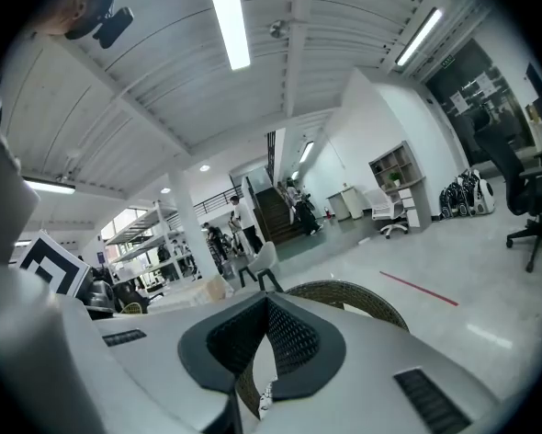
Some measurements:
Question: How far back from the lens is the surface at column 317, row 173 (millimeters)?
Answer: about 4610 millimeters

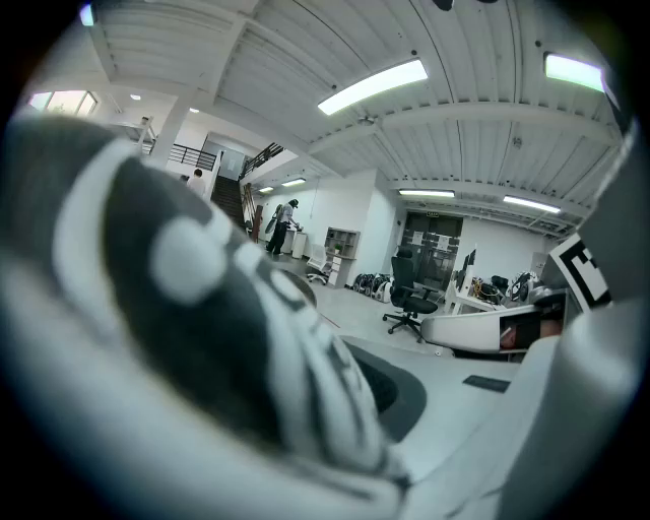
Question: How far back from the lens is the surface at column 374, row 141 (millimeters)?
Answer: about 2159 millimeters

